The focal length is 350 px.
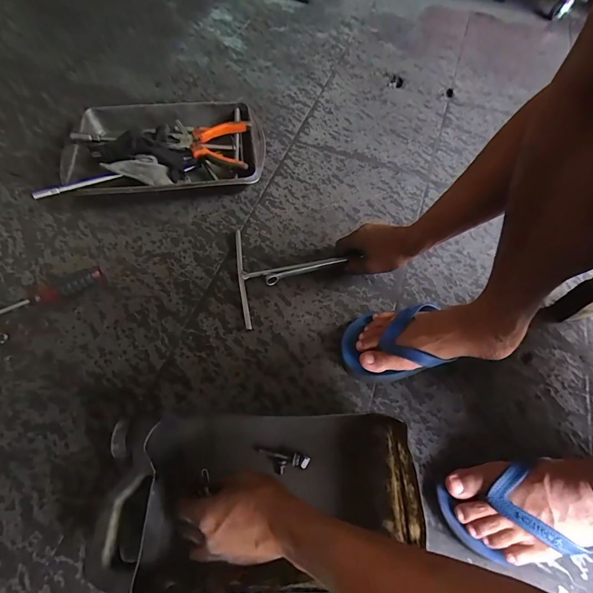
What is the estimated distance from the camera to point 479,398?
50.2 centimetres

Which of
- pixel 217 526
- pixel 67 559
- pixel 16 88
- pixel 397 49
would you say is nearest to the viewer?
pixel 217 526

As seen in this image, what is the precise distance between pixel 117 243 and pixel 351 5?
99.7cm

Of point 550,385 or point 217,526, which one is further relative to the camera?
point 550,385

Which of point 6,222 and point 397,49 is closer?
point 6,222

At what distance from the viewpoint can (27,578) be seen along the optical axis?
1.268ft

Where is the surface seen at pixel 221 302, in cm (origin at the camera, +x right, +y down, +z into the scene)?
(-12.1, 0.9, 56.4)

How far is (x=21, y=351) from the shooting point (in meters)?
0.513

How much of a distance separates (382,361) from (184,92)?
78.9 centimetres

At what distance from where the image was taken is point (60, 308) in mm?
544

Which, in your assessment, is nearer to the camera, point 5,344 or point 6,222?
point 5,344

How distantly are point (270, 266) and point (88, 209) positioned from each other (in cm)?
35.3

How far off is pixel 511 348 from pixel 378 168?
425mm

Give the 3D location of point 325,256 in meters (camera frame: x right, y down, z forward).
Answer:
(0.051, -0.070, 0.608)

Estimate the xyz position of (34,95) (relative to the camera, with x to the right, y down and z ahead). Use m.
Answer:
(-0.610, -0.467, 0.814)

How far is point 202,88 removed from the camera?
85.3cm

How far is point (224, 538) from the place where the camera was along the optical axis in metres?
0.334

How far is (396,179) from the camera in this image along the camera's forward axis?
0.708 metres

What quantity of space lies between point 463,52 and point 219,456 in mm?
1144

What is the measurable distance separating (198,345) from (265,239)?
0.222 m

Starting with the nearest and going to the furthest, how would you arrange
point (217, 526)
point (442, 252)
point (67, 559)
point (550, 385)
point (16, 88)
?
1. point (217, 526)
2. point (67, 559)
3. point (550, 385)
4. point (442, 252)
5. point (16, 88)

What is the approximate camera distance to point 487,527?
400 millimetres

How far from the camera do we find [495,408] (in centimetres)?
49.6
